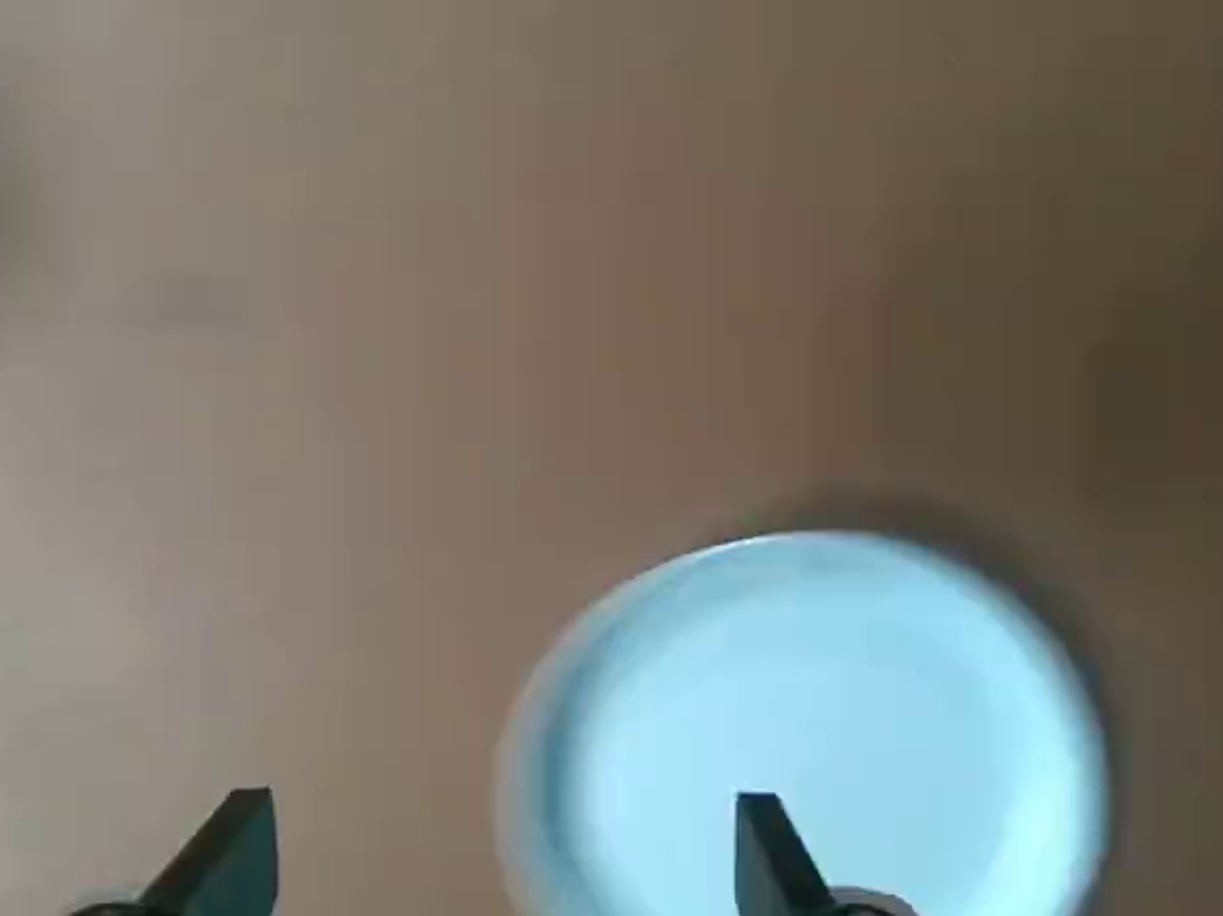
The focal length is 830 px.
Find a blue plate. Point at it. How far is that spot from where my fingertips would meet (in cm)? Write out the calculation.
Where the fingertips would meet: at (511, 804), depth ~ 15.6 cm
Blue plate: at (810, 746), depth ~ 28.5 cm
Ahead = object depth - fingertip depth = 28.5 - 15.6 = 12.9 cm
Right of the fingertips ~ 9.7 cm
Down from the fingertips ~ 2.6 cm
Straight-line distance = sqrt(ahead**2 + right**2 + down**2) = sqrt(12.9**2 + 9.7**2 + 2.6**2) = 16.3 cm
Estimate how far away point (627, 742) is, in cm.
29.2
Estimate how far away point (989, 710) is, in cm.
27.7
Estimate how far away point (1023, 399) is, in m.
0.265
